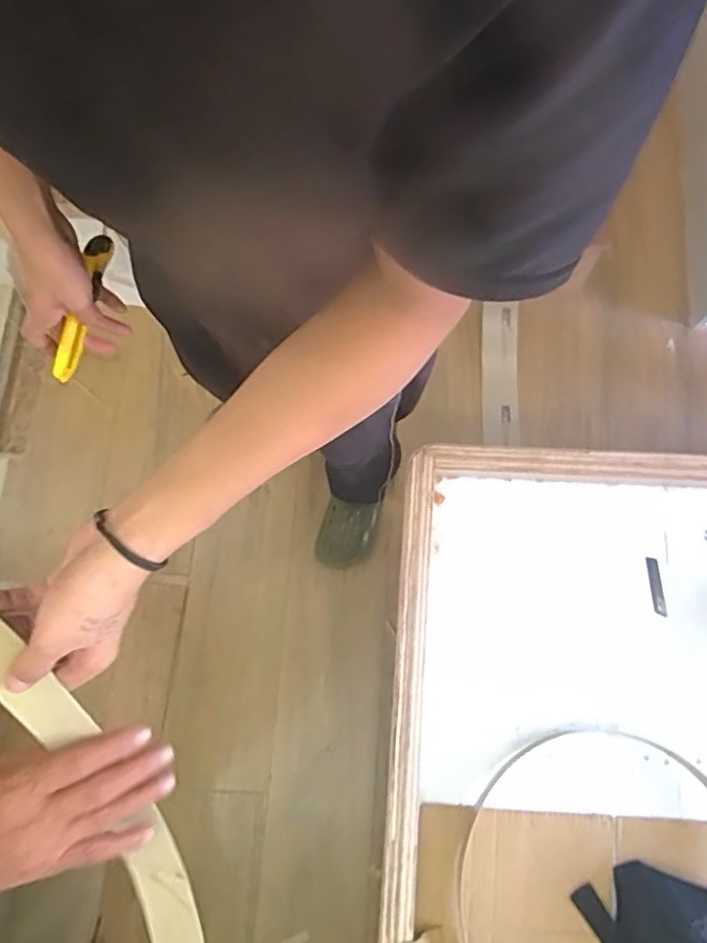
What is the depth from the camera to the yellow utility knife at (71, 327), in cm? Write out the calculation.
Edge pixels: (103, 233), (57, 381)
Actual size across the line of sight ≈ 14.9 cm
Size in the image = √((103 - 57)² + (381 - 233)²) = 155 px
Focal length ≈ 620 px
Distance from the camera = focal length × actual size / size in the image = 620 × 14.9 / 155 = 59.6 cm
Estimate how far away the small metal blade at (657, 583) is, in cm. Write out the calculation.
Edge pixels: (650, 557), (661, 616)
Actual size across the line of sight ≈ 8.7 cm
Size in the image = √((661 - 650)² + (616 - 557)²) = 60 px
Distance from the camera = focal length × actual size / size in the image = 620 × 8.7 / 60 = 89.9 cm
